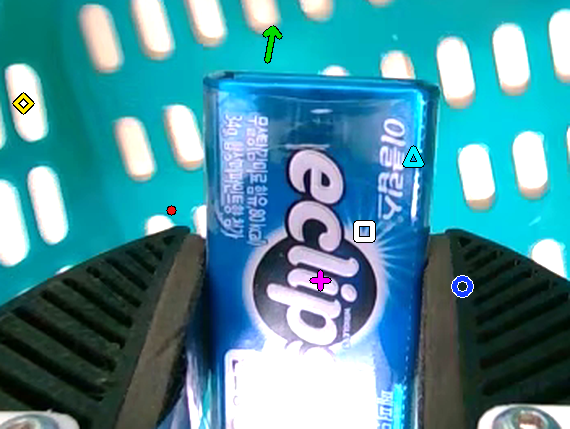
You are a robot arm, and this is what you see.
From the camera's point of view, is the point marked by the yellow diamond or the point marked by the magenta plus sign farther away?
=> the point marked by the yellow diamond
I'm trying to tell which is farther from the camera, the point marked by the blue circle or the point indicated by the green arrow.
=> the point indicated by the green arrow
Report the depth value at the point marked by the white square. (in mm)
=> 108 mm
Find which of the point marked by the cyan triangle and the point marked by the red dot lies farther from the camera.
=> the point marked by the red dot
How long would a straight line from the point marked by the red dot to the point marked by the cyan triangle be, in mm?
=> 136 mm
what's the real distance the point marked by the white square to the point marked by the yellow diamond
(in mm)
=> 132 mm
